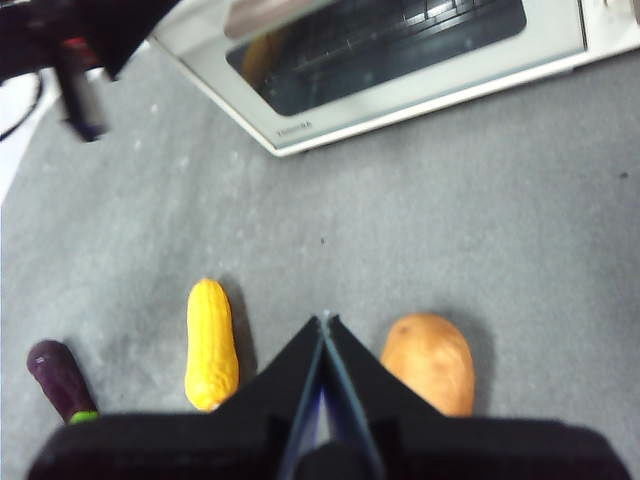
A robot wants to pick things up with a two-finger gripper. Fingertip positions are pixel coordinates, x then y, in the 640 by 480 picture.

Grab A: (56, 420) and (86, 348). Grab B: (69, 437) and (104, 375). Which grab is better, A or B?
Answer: A

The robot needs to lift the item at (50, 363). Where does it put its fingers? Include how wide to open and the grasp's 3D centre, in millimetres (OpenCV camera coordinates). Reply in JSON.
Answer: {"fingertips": [[52, 410], [87, 352]], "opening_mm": 73, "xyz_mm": [-299, 166, 525]}

